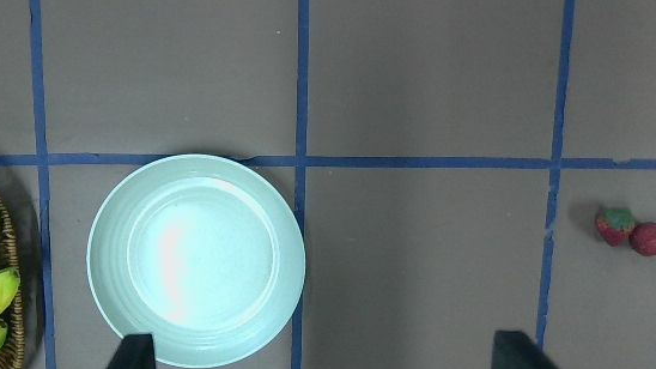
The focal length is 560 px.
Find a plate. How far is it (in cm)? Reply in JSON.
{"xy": [196, 248], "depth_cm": 52.2}
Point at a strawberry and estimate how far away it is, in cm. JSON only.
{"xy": [614, 222], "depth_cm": 50.5}
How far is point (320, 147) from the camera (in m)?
0.517
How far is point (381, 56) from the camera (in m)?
0.506
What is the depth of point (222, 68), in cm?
50.6
